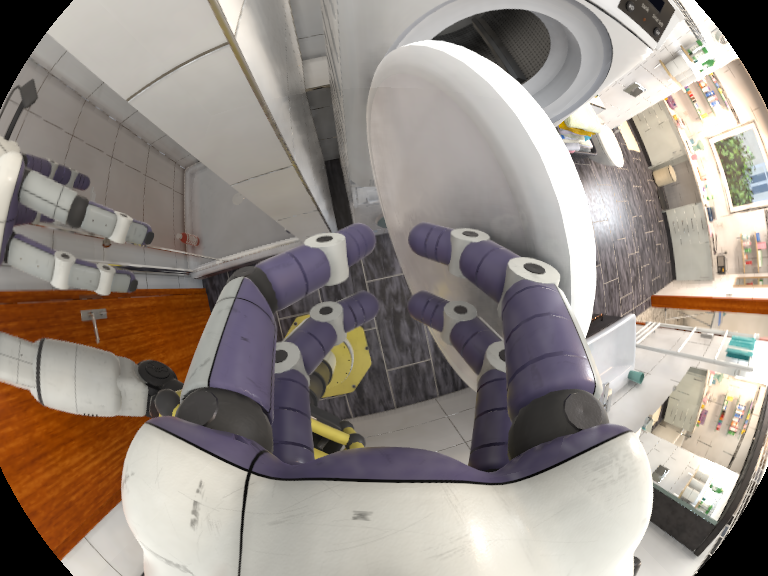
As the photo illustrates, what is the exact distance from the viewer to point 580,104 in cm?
36.4

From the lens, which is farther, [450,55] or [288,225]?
[288,225]

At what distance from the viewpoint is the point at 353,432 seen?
1.949 feet

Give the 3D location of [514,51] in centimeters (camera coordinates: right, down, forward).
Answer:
(37.7, -68.4, 44.0)

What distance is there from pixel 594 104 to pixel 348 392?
8.756 ft

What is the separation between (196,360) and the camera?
0.204 ft

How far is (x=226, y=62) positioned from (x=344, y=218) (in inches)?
58.00

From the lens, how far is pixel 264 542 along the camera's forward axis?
22 mm

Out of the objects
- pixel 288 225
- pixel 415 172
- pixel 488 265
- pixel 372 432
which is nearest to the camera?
pixel 488 265

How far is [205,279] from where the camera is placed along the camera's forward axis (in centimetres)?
151.5

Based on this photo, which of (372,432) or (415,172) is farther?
(372,432)

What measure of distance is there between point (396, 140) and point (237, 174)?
31.9 centimetres

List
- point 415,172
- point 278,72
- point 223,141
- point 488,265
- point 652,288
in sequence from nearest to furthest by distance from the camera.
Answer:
point 488,265
point 415,172
point 223,141
point 278,72
point 652,288

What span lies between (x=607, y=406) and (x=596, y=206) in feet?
6.527

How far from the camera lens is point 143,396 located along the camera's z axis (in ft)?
1.178

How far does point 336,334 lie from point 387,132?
9.33 inches

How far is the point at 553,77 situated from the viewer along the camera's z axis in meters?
0.352

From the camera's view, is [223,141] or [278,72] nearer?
[223,141]

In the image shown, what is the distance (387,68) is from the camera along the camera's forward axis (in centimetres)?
19.3

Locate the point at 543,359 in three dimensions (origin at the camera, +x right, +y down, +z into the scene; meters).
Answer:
(0.046, 0.021, 0.062)

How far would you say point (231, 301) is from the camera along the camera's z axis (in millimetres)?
89

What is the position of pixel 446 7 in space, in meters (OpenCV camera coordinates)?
(0.080, -0.357, 0.175)

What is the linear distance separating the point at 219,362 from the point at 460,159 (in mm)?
177
